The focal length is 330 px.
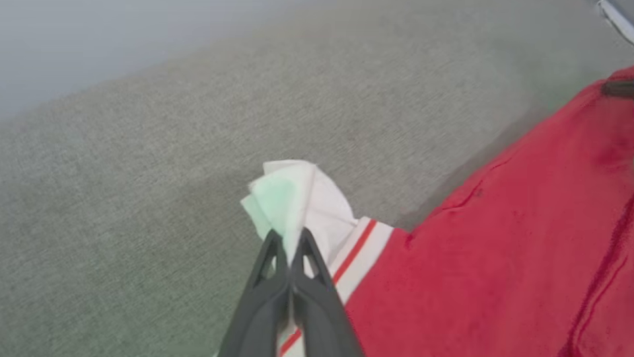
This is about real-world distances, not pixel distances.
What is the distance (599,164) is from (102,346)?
1.206ft

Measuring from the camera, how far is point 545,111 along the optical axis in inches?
12.13

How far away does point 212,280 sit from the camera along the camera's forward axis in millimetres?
164

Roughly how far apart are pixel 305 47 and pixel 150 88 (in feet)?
0.427

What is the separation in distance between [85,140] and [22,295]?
0.093 meters

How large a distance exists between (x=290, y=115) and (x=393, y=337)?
0.503ft

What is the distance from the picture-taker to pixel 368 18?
32.0cm

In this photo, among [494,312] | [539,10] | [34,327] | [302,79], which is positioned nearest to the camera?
[34,327]

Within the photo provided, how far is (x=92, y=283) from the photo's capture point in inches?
5.93

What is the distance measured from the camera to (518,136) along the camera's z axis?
27.9 cm

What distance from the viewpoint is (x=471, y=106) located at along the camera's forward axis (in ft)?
0.926

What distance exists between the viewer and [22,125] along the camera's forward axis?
18.5 cm

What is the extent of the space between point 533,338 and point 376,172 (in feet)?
0.438

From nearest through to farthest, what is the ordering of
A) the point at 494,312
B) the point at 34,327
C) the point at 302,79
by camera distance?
1. the point at 34,327
2. the point at 494,312
3. the point at 302,79

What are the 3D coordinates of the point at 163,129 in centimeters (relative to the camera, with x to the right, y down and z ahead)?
(-10.1, -3.2, 20.3)

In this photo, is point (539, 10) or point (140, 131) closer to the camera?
point (140, 131)

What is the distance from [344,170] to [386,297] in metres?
0.082

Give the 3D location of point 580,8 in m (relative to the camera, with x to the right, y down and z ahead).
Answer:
(0.377, -0.245, 0.477)

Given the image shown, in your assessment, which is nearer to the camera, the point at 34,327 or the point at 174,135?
the point at 34,327

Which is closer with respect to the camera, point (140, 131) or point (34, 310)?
point (34, 310)

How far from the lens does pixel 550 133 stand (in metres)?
0.274

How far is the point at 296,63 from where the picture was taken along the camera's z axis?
26.3 centimetres

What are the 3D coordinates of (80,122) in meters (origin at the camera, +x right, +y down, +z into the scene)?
(-0.152, -0.036, 0.194)
